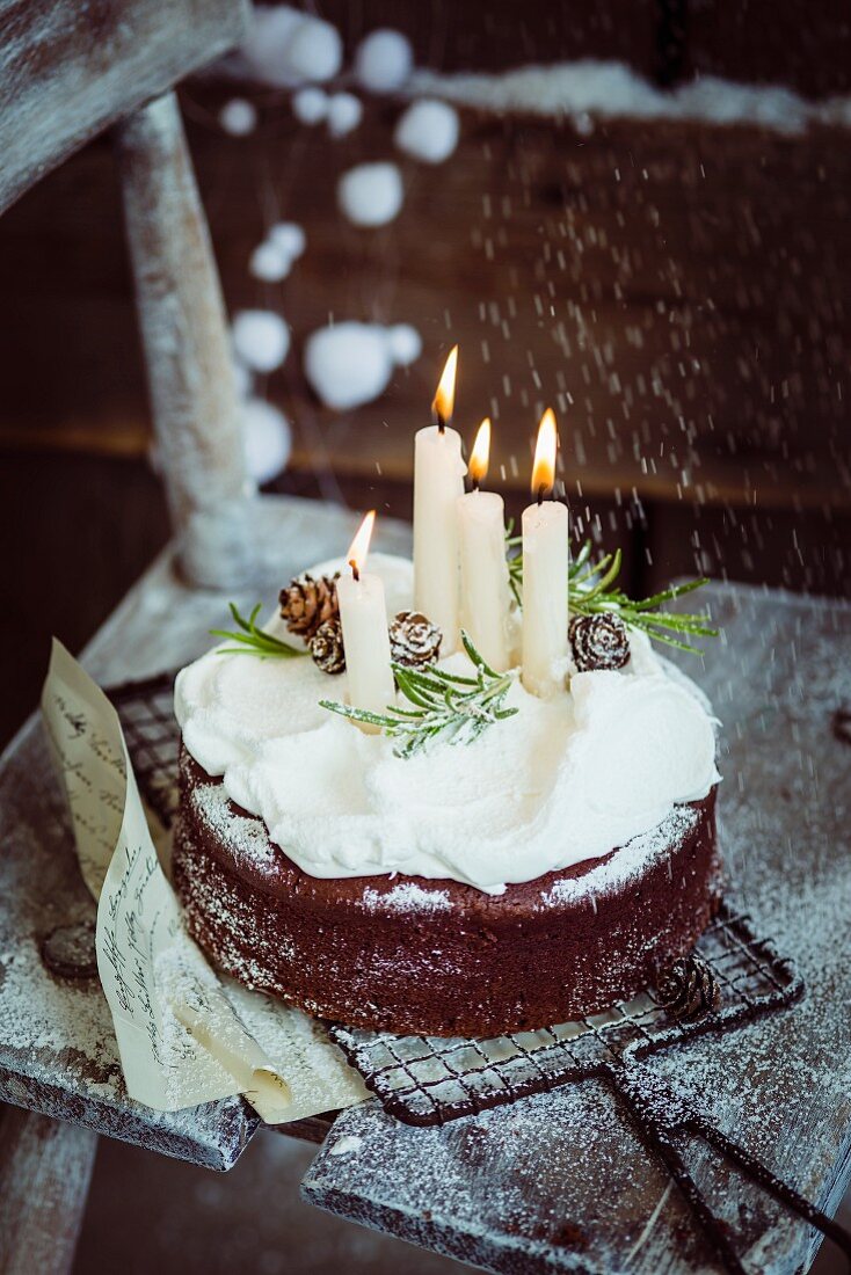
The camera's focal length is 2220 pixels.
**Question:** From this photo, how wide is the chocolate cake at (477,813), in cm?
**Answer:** 19.1

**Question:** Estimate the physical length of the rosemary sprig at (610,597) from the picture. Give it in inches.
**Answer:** 3.5

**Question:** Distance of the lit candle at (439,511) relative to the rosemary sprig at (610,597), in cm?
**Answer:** 8.7

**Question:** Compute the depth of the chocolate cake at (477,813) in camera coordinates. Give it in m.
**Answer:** 0.767

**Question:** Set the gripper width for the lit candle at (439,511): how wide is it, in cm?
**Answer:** 1.6

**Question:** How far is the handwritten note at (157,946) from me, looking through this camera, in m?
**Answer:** 0.830

